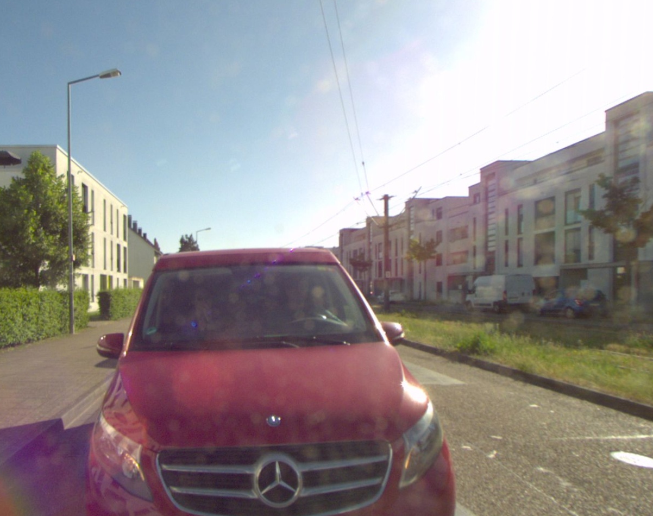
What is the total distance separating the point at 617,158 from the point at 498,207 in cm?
1319

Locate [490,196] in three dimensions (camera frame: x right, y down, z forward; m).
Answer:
(14.84, -5.69, 52.32)

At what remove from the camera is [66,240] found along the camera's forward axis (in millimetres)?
16900

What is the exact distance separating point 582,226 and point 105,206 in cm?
3406

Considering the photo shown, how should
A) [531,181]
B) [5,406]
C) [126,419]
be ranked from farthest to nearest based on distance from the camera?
[531,181]
[5,406]
[126,419]

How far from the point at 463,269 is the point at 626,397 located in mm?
53068

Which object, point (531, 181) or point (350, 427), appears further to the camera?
point (531, 181)

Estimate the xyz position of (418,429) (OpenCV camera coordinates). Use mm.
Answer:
(399, 818, 2412)

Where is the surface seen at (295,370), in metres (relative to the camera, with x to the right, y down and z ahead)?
(-0.20, 0.63, 2.76)

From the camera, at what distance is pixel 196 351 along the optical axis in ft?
12.9

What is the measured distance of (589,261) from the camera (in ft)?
127

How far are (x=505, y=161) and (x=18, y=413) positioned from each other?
162ft

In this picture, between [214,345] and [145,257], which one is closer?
[214,345]

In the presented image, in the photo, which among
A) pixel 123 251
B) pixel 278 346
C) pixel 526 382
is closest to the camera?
pixel 278 346

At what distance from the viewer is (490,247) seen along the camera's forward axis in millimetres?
52179

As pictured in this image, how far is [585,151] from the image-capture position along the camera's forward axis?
4160 cm

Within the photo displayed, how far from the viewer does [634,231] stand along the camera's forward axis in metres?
26.2

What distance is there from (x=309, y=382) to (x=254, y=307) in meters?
0.88

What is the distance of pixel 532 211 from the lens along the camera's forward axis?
45.0 meters

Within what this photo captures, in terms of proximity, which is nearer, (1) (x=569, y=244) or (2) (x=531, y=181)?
(1) (x=569, y=244)

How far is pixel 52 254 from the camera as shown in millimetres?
14933

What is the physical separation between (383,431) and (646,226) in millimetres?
26370

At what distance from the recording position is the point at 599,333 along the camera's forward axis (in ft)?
62.1
